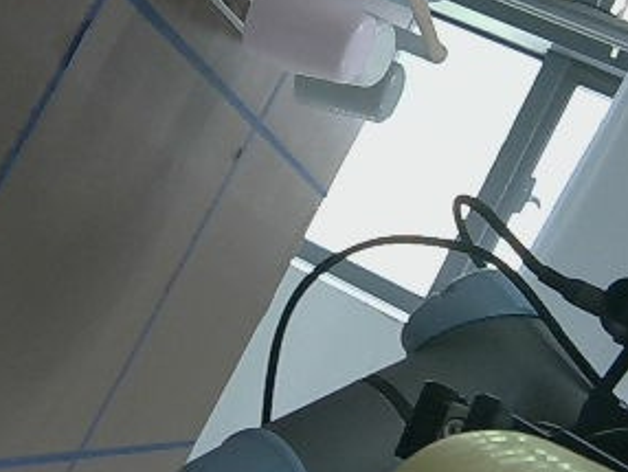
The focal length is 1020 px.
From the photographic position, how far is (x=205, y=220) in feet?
3.579

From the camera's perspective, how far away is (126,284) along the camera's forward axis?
3.201 ft

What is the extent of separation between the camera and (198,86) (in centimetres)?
92.1

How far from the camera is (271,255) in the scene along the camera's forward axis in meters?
1.364

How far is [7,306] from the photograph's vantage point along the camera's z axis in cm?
79.0

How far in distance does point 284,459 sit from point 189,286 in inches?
25.52

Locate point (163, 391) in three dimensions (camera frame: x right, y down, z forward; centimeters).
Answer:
(-17.8, 18.4, 121.9)

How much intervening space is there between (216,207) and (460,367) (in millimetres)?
566

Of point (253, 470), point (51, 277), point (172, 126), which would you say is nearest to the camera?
point (253, 470)

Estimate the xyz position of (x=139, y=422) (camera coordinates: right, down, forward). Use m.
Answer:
(-0.201, 0.215, 1.187)

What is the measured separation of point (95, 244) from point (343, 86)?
25.4cm

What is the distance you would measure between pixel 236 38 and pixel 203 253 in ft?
0.912

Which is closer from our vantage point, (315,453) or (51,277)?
(315,453)

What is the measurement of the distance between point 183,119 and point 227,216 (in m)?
0.232

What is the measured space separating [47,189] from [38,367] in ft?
0.645

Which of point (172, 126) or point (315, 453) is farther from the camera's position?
point (172, 126)

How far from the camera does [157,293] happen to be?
3.468ft

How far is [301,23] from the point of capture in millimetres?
753

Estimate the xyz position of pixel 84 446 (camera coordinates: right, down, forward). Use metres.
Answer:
(-0.239, 0.219, 1.073)

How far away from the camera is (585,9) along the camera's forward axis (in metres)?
1.414

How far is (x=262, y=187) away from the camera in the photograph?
1.203 meters

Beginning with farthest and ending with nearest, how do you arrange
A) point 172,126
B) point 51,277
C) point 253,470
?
point 172,126, point 51,277, point 253,470
